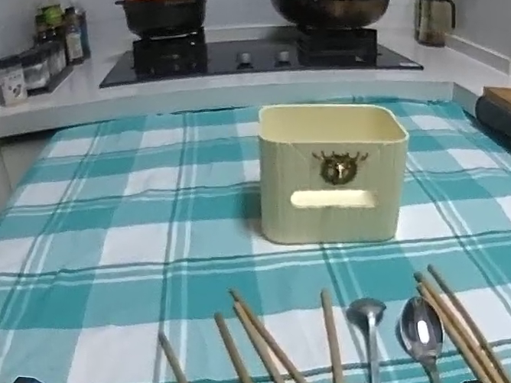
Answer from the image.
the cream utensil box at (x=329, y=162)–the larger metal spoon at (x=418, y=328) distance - 19.2 cm
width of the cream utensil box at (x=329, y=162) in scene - 15.4 cm
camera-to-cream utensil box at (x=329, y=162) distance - 47.5 cm
